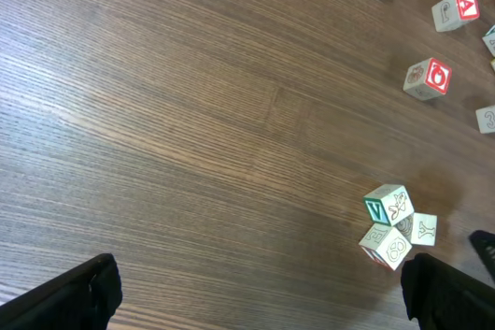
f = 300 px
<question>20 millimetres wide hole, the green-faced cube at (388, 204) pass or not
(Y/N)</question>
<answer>N</answer>
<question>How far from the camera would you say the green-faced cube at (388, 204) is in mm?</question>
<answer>About 283 millimetres</answer>
